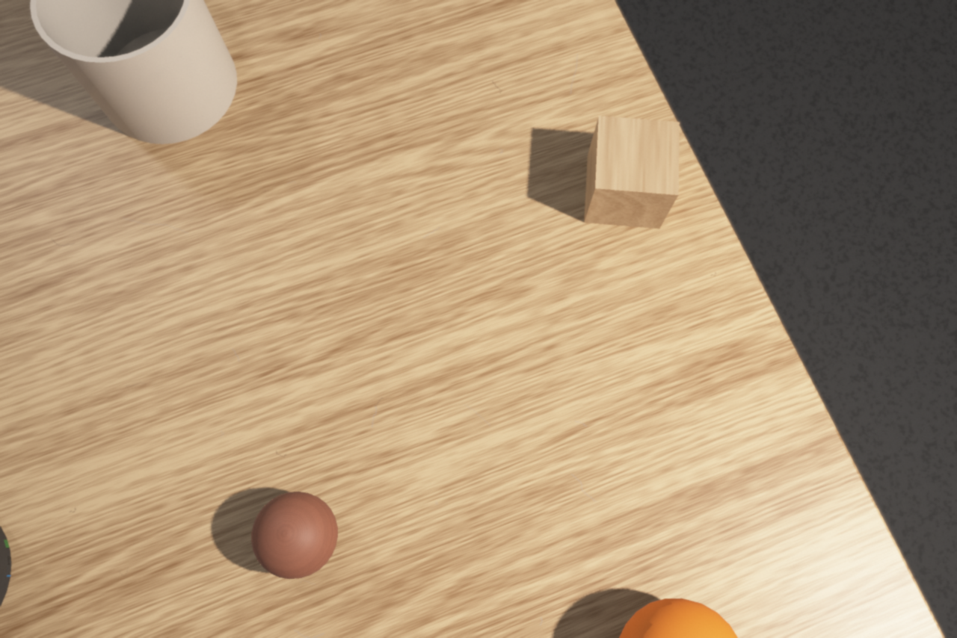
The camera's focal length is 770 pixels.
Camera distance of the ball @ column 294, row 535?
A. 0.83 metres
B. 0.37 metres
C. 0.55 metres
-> B
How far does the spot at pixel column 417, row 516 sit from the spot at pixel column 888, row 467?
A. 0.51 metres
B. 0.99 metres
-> B
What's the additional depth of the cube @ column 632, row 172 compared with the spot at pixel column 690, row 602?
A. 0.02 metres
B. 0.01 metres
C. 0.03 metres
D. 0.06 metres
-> D
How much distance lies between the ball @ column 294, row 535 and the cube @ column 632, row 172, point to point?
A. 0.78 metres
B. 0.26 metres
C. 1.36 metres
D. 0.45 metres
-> B
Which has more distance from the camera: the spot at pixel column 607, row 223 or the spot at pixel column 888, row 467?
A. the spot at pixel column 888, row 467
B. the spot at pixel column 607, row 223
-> A
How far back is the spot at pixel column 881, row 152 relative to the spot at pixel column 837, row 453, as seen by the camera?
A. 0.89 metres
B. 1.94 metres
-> A
